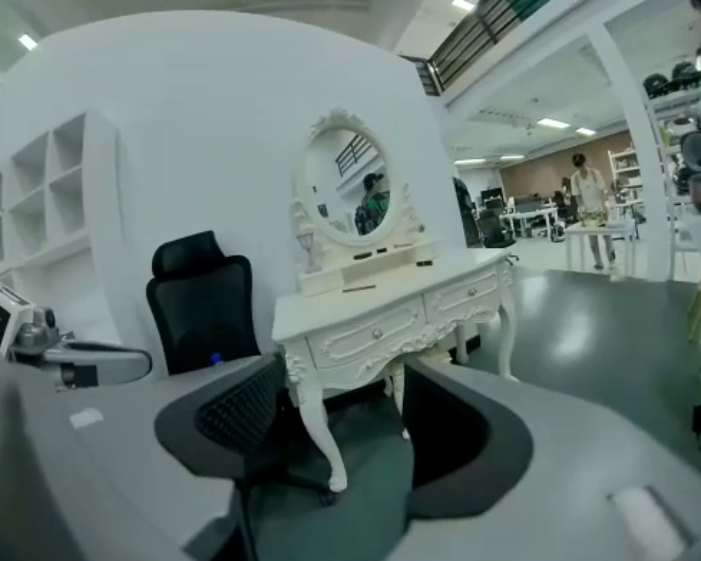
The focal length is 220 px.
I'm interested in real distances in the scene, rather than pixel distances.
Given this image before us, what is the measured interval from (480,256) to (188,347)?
1.30 metres

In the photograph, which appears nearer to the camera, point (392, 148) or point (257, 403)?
point (257, 403)

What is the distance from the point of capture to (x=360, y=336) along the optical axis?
2.088ft

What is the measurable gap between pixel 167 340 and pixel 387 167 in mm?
1355

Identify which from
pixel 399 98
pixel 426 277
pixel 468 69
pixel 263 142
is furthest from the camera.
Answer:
pixel 468 69

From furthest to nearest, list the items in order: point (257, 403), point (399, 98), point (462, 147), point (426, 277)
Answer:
1. point (462, 147)
2. point (399, 98)
3. point (426, 277)
4. point (257, 403)

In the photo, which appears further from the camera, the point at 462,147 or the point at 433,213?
the point at 462,147

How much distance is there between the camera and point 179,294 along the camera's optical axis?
805mm

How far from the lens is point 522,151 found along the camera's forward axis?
145.57 inches

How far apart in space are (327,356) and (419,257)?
65.0cm

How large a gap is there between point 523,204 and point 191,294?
6.11 m

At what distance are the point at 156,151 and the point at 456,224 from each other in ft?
5.58

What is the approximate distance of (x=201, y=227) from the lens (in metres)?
0.87

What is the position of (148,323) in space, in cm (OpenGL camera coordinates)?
(-95.5, -23.3, -80.4)

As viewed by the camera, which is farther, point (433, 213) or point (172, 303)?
point (433, 213)

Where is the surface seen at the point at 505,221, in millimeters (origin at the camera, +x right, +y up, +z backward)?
(3754, 1331, -4487)

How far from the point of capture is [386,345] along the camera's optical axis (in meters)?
0.68

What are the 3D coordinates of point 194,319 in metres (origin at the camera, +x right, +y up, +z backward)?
(-0.665, -0.181, -0.810)

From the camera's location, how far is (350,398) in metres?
1.24

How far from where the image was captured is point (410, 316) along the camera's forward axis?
0.71 metres

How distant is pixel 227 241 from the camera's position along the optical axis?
918 mm

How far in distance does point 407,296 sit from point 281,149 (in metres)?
0.88

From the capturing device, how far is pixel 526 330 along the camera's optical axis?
144.1 centimetres
